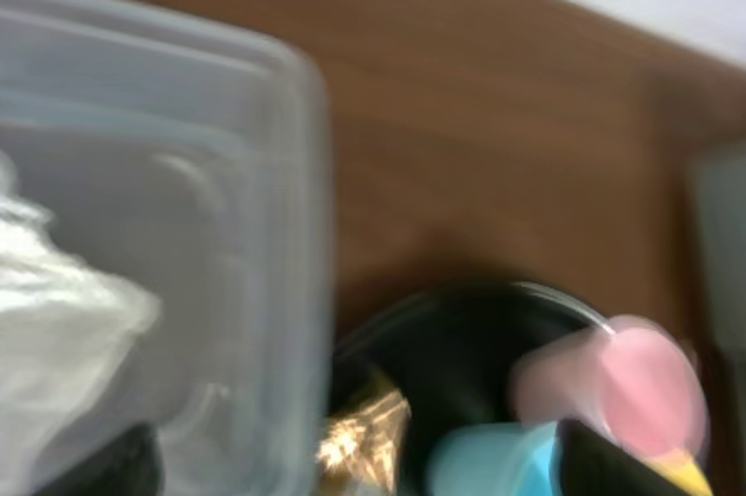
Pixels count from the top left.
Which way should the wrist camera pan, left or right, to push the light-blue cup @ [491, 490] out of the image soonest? left
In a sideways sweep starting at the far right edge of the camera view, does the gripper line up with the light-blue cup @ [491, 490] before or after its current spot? before
